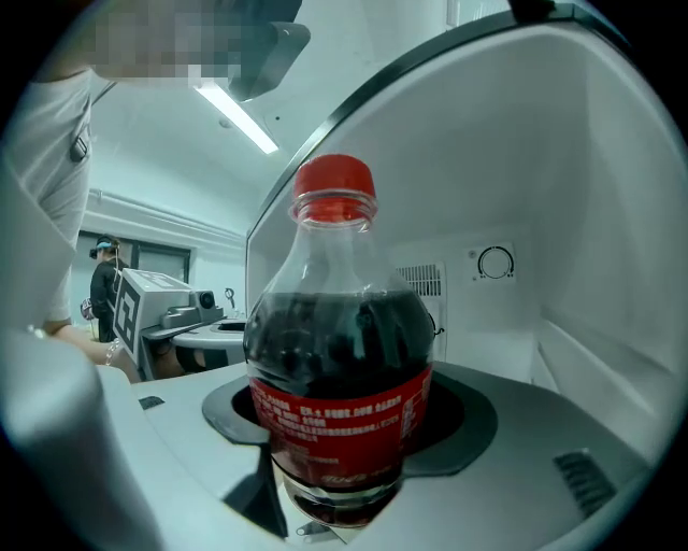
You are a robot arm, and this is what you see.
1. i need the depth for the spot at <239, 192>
2675 mm.
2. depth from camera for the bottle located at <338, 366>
51 mm.
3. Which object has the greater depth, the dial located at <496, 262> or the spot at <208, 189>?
The spot at <208, 189>.
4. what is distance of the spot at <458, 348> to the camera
200 mm.
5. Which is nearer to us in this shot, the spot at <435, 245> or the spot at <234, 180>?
The spot at <435, 245>.
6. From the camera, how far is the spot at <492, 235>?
169 mm.
